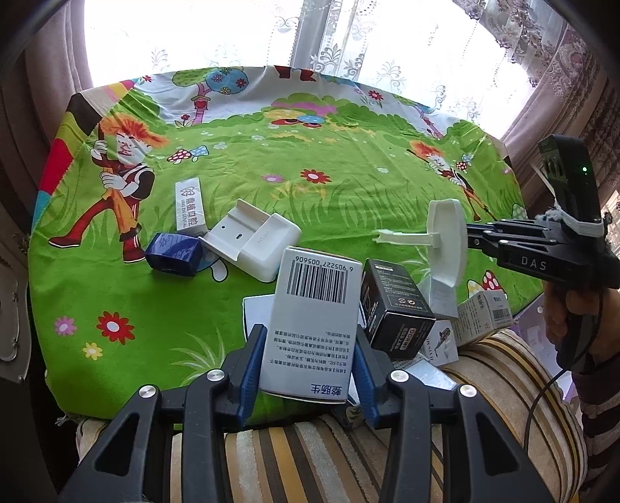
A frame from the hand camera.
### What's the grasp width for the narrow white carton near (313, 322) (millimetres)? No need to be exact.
39

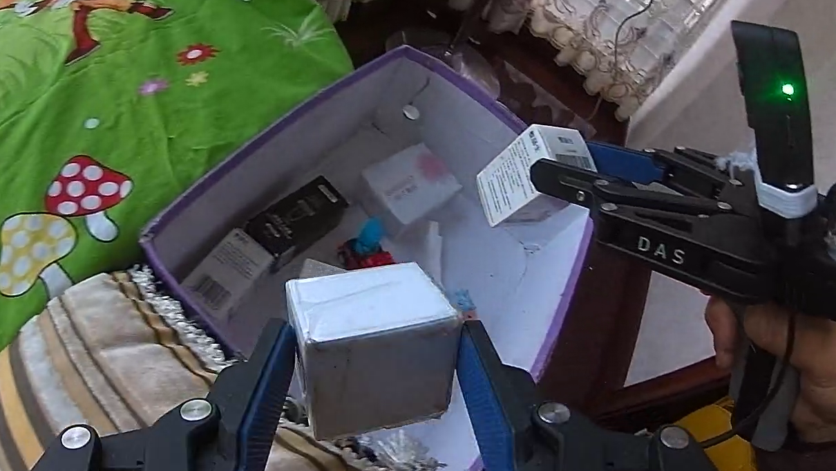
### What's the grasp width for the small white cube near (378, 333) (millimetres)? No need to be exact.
43

